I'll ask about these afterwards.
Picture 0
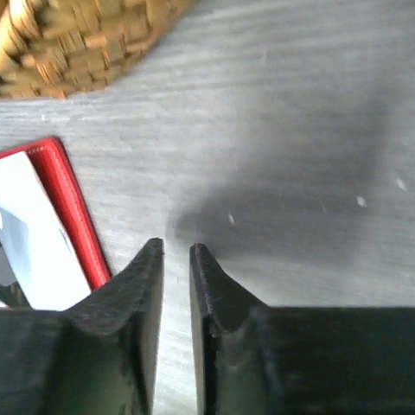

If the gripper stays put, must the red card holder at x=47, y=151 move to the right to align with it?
yes
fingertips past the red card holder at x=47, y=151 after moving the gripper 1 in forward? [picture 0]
no
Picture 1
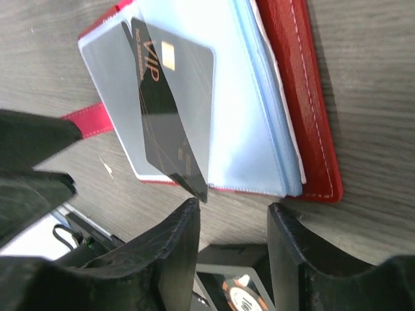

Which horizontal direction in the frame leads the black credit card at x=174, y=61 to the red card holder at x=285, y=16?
right
